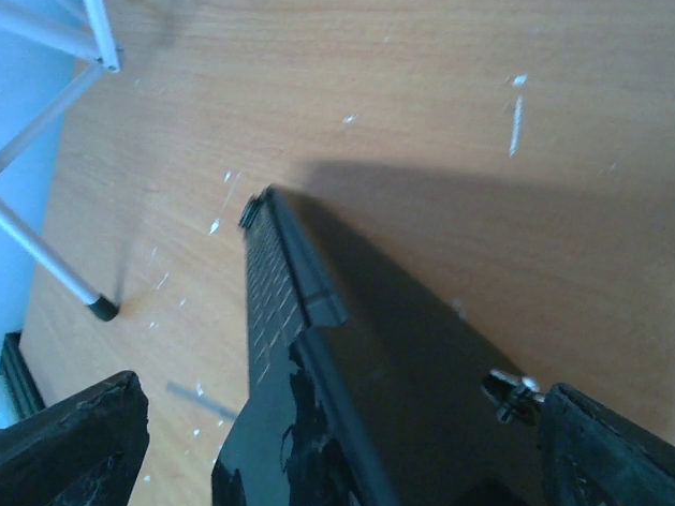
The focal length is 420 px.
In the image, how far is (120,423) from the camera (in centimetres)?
8.6

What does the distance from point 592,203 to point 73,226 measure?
1.819ft

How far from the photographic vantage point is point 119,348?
1.329 ft

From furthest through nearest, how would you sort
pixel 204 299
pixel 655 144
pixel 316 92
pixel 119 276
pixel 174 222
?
pixel 119 276 > pixel 174 222 > pixel 204 299 > pixel 316 92 > pixel 655 144

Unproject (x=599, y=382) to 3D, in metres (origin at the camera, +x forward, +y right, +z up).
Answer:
(0.147, 0.093, -0.046)

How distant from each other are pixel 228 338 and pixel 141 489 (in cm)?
18.6

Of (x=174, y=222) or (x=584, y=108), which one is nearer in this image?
(x=584, y=108)

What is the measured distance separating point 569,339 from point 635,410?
0.029m

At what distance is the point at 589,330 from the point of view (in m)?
0.150

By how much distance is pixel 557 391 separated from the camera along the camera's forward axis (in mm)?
89

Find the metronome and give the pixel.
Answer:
[318,360]

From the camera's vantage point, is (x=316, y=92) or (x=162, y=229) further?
(x=162, y=229)

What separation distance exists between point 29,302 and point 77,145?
0.268m

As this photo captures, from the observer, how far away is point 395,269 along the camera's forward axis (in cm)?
20.6

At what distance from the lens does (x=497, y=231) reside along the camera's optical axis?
174mm

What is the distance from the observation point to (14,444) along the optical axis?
0.061 meters

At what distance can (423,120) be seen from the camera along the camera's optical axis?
20.1 cm

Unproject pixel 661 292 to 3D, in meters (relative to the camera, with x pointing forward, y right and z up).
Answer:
(0.137, 0.107, -0.013)
